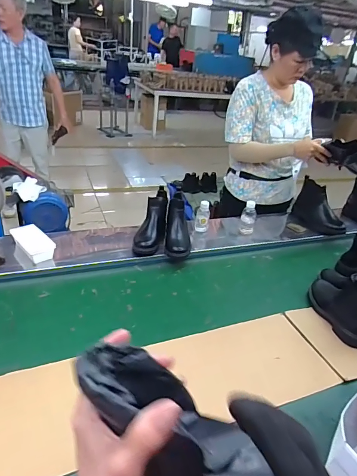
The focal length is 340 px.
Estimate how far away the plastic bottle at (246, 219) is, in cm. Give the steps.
Endpoints: (252, 200), (244, 234)
Physical span ~ 13.7 cm
Apparent span = sqrt((252 - 244)**2 + (234 - 200)**2) = 35 px
Depth = focal length * physical span / apparent span = 340 * 13.7 / 35 = 133.1 cm
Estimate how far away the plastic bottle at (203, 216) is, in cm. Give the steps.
Endpoints: (205, 200), (200, 232)
Physical span ~ 12.6 cm
Apparent span = sqrt((205 - 200)**2 + (232 - 200)**2) = 32 px
Depth = focal length * physical span / apparent span = 340 * 12.6 / 32 = 133.9 cm
